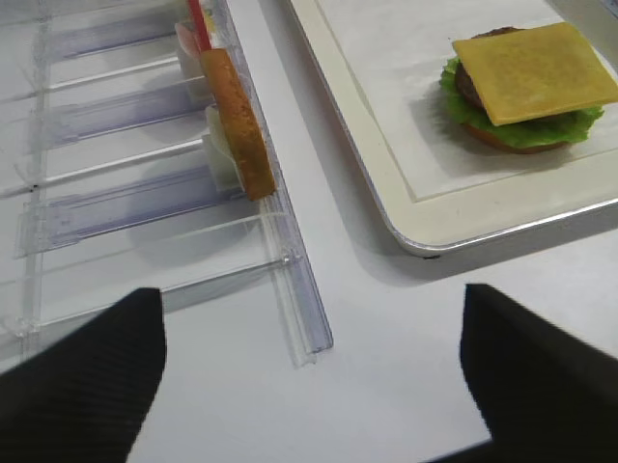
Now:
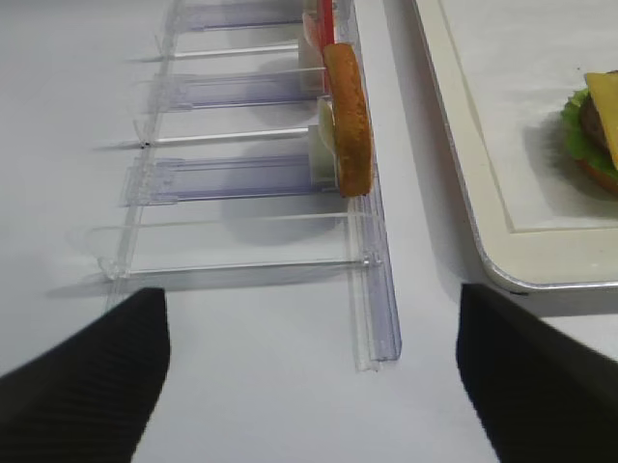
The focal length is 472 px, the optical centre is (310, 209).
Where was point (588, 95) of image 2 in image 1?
[459, 61]
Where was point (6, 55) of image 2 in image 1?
out of view
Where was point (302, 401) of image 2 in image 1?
[247, 412]
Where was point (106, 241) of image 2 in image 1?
[8, 298]
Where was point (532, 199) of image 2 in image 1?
[428, 167]
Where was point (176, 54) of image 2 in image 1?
[51, 86]
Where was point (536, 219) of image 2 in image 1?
[435, 185]
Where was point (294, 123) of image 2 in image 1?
[190, 136]
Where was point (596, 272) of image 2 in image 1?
[494, 223]
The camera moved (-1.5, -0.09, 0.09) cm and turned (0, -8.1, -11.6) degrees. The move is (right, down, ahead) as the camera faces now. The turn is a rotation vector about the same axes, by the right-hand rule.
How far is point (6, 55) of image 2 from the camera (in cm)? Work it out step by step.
Match in image 1: out of view, so can't triangulate
Depth by eye: about 46.1 cm
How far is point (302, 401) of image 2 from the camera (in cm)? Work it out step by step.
Match in image 1: (247, 412)
Lens distortion: small
Without the rotation = (247, 412) rotated by (0, 8.1, 11.6) degrees = (275, 399)
Disparity in x = 275 - 302 = -27 px
Pixels from centre = 275 - 310 = -35 px
Depth = (focal length * move right - pixels from centre * move ahead) / disparity = (472 * (-1.5) - (-35) * 0.09) / (-27) = (-708 - (-3.15)) / (-27) = -704.85 / (-27) = 26.1 cm
